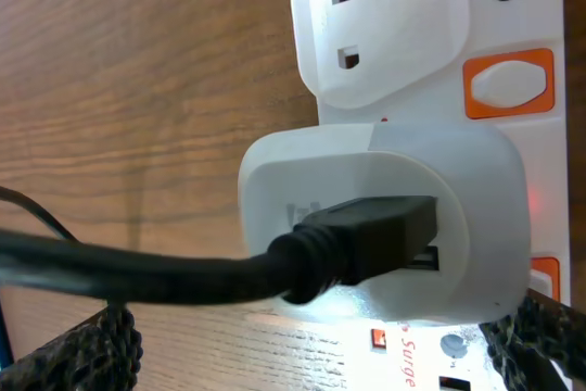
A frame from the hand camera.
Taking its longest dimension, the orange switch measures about 2.1 centimetres.
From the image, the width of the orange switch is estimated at 1.5 centimetres.
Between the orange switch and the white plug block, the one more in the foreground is the white plug block.
